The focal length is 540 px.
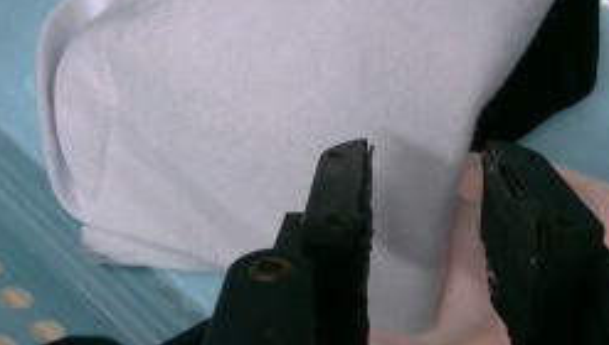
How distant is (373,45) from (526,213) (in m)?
0.059

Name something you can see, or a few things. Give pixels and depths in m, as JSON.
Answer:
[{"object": "white sock", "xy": [265, 89], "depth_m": 0.132}]

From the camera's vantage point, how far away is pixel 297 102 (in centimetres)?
12.7

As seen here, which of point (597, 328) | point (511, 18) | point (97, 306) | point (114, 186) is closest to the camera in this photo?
point (597, 328)

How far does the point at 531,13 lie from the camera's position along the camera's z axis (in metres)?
0.105

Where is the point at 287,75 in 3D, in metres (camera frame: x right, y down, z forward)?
(-0.004, -0.023, 0.129)

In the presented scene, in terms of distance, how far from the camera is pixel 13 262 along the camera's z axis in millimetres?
183

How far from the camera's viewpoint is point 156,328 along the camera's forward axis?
176mm

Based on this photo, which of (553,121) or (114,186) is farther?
(114,186)

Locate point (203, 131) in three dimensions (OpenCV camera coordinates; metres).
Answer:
(-0.025, -0.011, 0.141)

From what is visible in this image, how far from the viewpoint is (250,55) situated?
13.2 centimetres

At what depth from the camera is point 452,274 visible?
0.406 ft

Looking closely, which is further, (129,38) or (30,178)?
(30,178)

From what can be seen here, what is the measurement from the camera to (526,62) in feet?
0.397

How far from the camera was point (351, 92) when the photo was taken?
0.119 meters

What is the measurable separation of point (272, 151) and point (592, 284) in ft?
0.242

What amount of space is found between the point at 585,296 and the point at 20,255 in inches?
6.90

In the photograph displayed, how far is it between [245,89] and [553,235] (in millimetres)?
86
